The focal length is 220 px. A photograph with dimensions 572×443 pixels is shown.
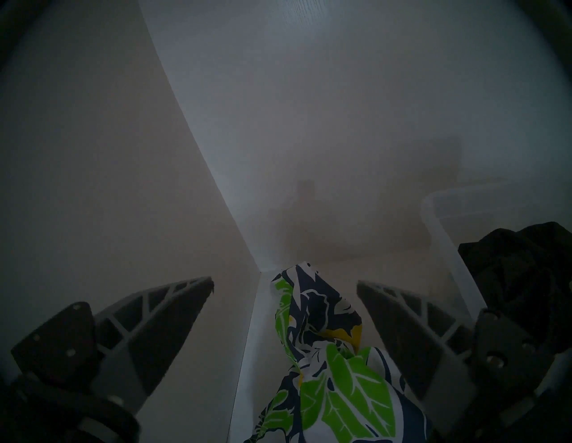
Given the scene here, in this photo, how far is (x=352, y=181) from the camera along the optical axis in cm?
42.5

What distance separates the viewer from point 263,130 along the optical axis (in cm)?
37.8

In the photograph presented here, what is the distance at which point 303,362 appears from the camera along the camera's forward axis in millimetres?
214

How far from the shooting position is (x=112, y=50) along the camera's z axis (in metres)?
0.216

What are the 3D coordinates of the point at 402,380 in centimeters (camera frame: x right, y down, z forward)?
(11.9, 16.3, 19.1)

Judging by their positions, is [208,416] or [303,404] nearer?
[303,404]

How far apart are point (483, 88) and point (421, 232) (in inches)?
12.80

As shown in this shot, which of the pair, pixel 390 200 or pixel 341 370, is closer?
pixel 341 370

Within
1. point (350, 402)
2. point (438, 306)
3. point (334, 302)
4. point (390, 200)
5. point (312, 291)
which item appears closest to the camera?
point (438, 306)

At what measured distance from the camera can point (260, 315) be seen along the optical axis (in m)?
0.486

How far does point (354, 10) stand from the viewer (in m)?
0.262

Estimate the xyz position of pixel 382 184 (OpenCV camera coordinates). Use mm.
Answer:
(197, -72, 425)

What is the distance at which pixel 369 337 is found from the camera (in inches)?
14.85

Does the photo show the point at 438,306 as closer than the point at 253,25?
Yes

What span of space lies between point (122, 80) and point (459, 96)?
1.714ft

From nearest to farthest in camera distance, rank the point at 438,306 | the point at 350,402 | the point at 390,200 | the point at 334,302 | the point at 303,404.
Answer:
the point at 438,306
the point at 350,402
the point at 303,404
the point at 334,302
the point at 390,200

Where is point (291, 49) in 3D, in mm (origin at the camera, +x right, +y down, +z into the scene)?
(10, -261, 302)

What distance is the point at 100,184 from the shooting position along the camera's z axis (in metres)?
0.201

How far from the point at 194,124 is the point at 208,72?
0.094 metres

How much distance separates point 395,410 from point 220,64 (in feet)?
1.585

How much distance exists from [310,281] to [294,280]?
24 mm

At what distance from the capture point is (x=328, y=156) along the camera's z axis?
40.0cm

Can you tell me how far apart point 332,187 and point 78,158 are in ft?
1.296
